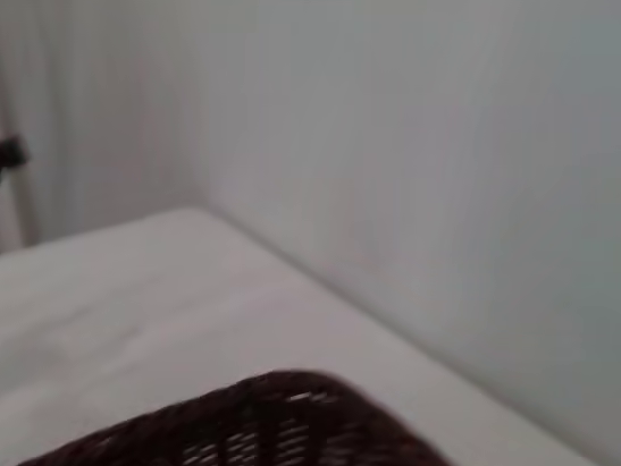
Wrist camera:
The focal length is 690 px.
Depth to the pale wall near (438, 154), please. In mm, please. 504
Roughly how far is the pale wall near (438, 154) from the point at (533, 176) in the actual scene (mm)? 78
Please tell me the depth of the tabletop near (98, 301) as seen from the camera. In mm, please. 611
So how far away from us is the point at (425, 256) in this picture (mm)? 548
